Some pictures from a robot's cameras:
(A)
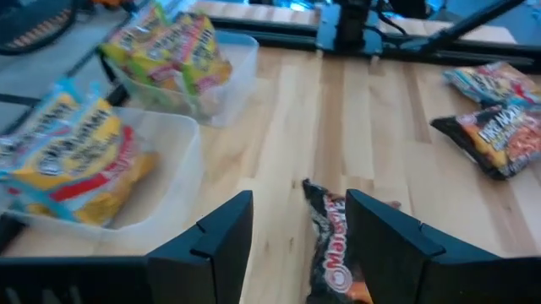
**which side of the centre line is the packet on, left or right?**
right

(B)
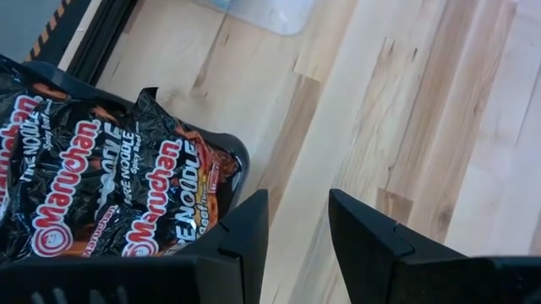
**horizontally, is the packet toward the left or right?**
left

